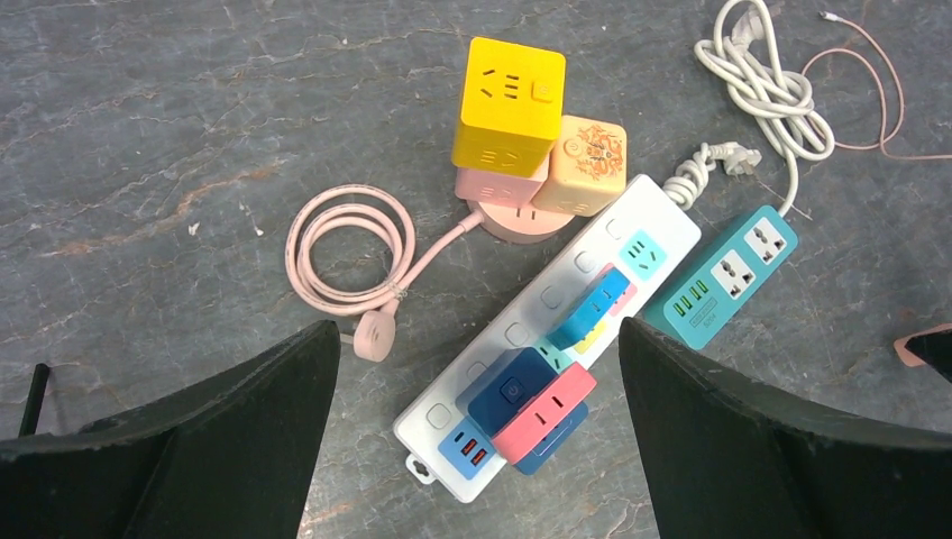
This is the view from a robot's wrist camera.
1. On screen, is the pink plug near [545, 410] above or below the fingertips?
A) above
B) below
B
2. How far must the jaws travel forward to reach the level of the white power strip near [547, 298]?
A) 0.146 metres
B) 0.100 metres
A
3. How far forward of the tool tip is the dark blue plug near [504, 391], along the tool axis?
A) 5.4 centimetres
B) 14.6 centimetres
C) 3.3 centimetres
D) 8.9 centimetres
A
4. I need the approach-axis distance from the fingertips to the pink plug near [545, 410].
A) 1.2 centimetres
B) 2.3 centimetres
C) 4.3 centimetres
B
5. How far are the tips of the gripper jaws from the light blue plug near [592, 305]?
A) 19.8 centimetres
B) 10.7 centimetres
A
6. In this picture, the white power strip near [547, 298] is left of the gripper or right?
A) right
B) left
A
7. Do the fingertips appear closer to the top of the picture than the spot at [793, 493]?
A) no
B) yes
B
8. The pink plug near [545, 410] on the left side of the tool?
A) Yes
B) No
B
